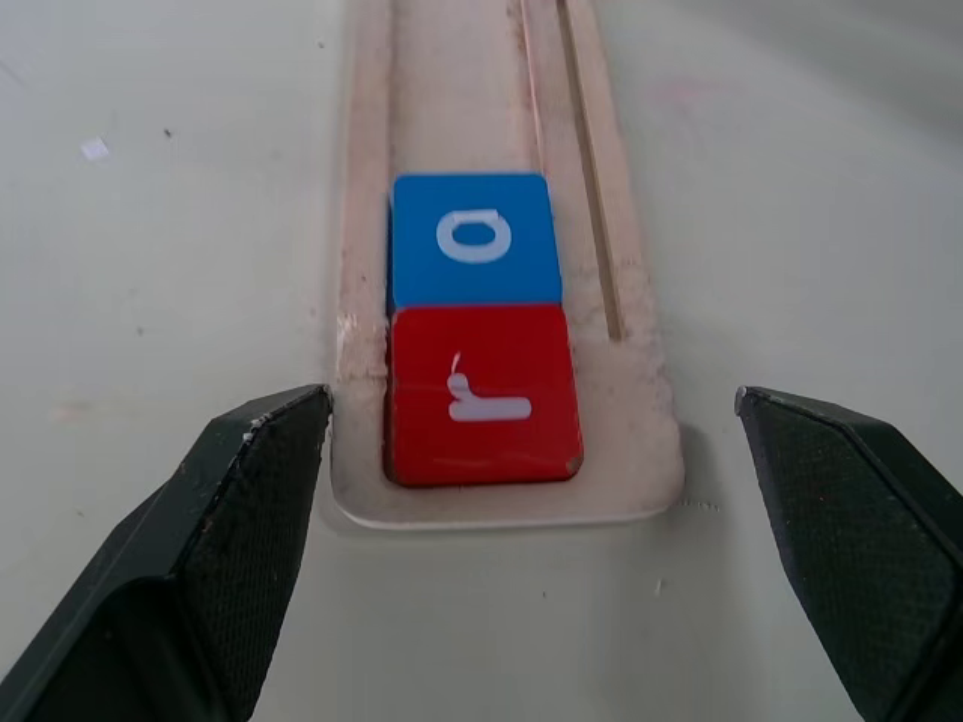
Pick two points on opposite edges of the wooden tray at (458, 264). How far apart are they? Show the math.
Actual size ~ 6.0 cm
Endpoints: (340, 264), (646, 264)
Apparent size = 646 - 340 = 306 px
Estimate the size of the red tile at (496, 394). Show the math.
Actual size ~ 3.1 cm
Endpoints: (390, 397), (573, 393)
Apparent size = sqrt((573 - 390)**2 + (397 - 393)**2) = 183 px
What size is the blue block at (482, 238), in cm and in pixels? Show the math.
Actual size ~ 3.1 cm
Endpoints: (390, 243), (553, 235)
Apparent size = sqrt((553 - 390)**2 + (243 - 235)**2) = 163 px
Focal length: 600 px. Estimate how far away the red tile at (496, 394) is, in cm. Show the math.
Depth = focal length * actual size / apparent size = 600 * 3.1 / 183 = 10.2 cm
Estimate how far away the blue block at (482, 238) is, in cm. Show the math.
Depth = focal length * actual size / apparent size = 600 * 3.1 / 163 = 11.4 cm
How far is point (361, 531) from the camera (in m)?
0.096
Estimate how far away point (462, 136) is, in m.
0.135
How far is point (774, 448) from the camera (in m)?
0.089
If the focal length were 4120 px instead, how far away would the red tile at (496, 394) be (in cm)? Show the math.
Depth = focal length * actual size / apparent size = 4120 * 3.1 / 183 = 69.8 cm
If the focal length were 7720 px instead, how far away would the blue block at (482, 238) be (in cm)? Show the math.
Depth = focal length * actual size / apparent size = 7720 * 3.1 / 163 = 146.8 cm
